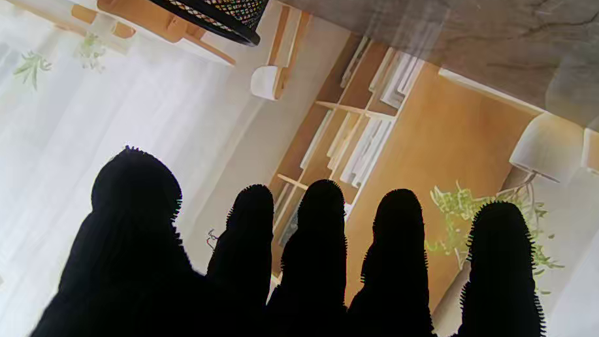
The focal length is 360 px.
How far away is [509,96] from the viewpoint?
0.441m

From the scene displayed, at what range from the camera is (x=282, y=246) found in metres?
0.463

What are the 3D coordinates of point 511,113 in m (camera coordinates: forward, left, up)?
(0.446, -0.272, 0.071)

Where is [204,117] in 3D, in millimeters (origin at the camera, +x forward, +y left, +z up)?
(503, 133, 72)

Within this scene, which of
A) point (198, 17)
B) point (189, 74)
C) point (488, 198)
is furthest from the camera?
point (189, 74)

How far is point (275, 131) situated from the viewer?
484 millimetres

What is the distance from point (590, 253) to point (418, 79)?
29.5cm

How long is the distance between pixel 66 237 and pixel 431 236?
1.636ft

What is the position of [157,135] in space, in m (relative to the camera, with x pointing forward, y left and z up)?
(0.509, 0.201, 0.047)

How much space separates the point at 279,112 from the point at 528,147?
0.324 metres

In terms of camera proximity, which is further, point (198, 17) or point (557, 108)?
point (557, 108)

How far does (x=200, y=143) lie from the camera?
498mm

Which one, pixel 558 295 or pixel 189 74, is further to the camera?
pixel 189 74

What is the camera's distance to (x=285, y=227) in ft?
1.531

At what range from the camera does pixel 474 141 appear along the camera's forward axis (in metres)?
0.453

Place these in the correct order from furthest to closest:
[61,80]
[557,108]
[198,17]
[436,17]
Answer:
[61,80]
[557,108]
[436,17]
[198,17]

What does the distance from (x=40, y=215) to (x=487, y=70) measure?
624mm

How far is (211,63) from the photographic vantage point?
1.682 feet

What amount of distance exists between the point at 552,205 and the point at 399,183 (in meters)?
0.187

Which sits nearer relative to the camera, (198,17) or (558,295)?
(198,17)

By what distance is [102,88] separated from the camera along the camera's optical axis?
0.532 metres

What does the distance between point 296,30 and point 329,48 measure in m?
0.056

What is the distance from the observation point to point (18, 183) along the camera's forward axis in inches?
21.13
